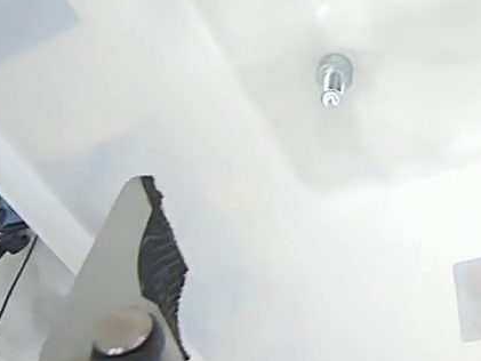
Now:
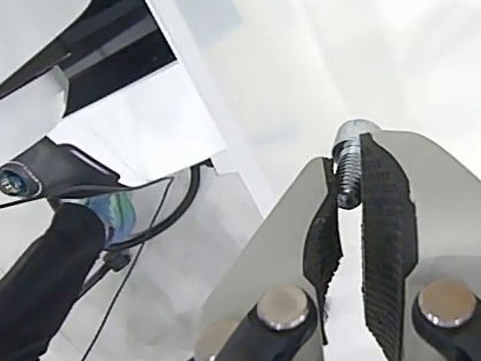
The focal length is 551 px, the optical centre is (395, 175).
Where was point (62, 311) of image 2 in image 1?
out of view
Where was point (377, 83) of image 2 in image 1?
[303, 116]
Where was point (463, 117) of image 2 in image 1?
[416, 157]
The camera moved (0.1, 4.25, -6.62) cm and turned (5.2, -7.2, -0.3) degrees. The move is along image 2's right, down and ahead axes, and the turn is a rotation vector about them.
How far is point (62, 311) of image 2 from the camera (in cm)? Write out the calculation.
In image 1: out of view, so can't triangulate
Depth by eye: about 96.0 cm
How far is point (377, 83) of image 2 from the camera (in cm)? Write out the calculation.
In image 1: (303, 116)
Lens distortion: small
With the camera's turn undone = (303, 116) rotated by (-5.2, 7.2, 0.3) degrees = (374, 166)
Parallax in y = 166 - 83 = 83 px
Pixels from centre = 166 - 175 = -9 px
Depth = (focal length * move down - pixels from centre * move ahead) / parallax = (551 * 4.25 - (-9) * (-6.62)) / 83 = (2341.75 - 59.58) / 83 = 2282.17 / 83 = 27.5 cm
